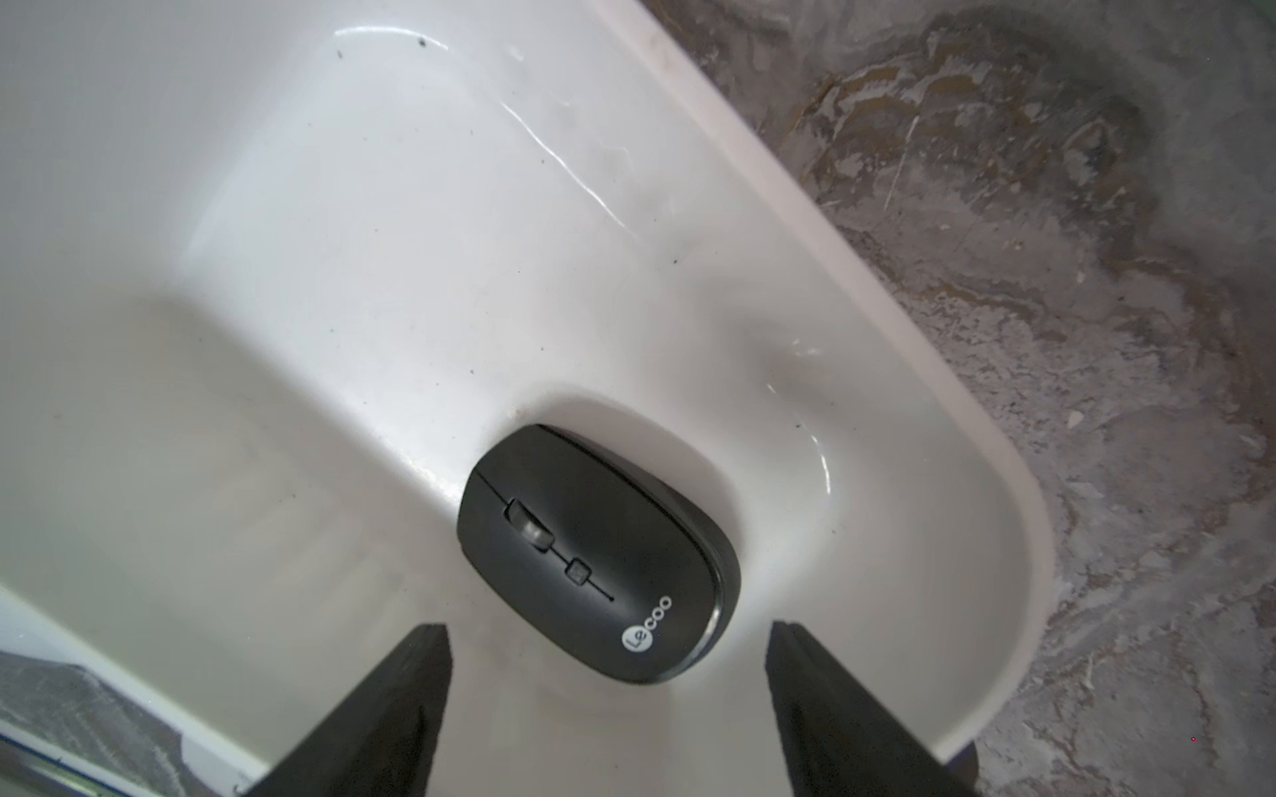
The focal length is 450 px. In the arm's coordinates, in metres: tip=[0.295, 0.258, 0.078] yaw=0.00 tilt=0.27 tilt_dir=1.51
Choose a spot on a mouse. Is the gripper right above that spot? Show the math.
Mouse: at (595, 549)
Going straight down, the gripper lands at: (613, 540)
Offset right in the picture: about -0.005 m
Offset up in the picture: about -0.003 m
Picture right, in the arm's axes = (cos(yaw), sin(yaw)) = (cos(0.00), sin(0.00)) = (1.000, 0.000)
Picture up, in the arm's axes = (-sin(yaw), cos(yaw)) = (0.000, 1.000)
Move = offset right * picture right + offset up * picture up = -0.005 * (1.000, 0.000) + (-0.003) * (0.000, 1.000) = (-0.005, -0.003) m
Goal = tip + move = (0.295, 0.258) + (-0.005, -0.003) = (0.290, 0.255) m
Length of the move = sqrt((-0.005)^2 + (-0.003)^2) = 0.006 m
Lined up (within 0.02 m)? 0.006 < 0.02, so yes
